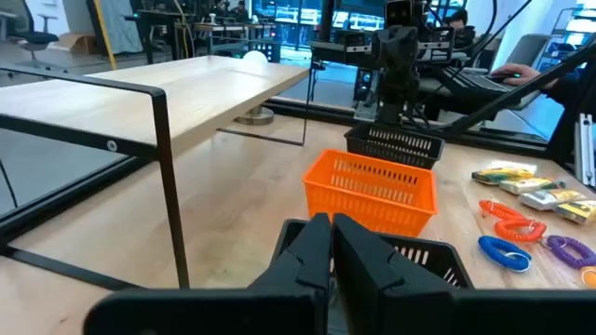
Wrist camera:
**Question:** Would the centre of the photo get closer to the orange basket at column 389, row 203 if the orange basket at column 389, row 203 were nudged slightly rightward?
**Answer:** No

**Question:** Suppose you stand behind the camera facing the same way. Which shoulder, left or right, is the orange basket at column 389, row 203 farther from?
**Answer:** Left

